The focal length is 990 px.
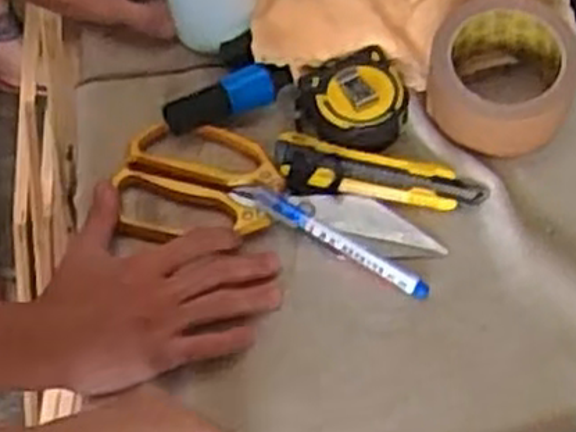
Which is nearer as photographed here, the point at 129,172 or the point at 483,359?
the point at 483,359

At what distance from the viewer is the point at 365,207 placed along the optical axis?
66.9 centimetres

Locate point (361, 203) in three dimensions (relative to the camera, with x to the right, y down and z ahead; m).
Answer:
(0.050, -0.008, 0.670)

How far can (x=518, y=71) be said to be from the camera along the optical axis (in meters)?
0.73

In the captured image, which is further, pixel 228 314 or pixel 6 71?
pixel 6 71

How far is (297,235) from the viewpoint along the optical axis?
0.66 meters

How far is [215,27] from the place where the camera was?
2.415ft

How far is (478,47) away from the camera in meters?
0.73

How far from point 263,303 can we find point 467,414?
14.9cm

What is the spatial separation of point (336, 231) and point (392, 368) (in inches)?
3.93

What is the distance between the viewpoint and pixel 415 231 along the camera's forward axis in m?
0.66

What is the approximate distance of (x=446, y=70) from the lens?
2.256 ft

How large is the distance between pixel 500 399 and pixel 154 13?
1.253ft

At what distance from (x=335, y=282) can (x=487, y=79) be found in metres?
0.20

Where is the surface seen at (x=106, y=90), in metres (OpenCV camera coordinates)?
(-0.133, -0.091, 0.741)

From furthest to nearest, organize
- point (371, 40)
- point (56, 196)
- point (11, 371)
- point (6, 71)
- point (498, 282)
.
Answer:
point (6, 71), point (56, 196), point (371, 40), point (498, 282), point (11, 371)

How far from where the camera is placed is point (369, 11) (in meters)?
0.74

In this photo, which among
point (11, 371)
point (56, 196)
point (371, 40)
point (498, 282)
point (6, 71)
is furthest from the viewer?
point (6, 71)

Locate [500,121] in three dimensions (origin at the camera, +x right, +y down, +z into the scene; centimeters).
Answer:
(14.6, -6.5, 67.5)

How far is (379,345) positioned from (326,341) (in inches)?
1.33

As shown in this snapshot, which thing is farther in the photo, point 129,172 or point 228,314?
point 129,172

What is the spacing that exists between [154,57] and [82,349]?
0.26 metres

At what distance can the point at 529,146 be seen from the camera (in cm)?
68.6
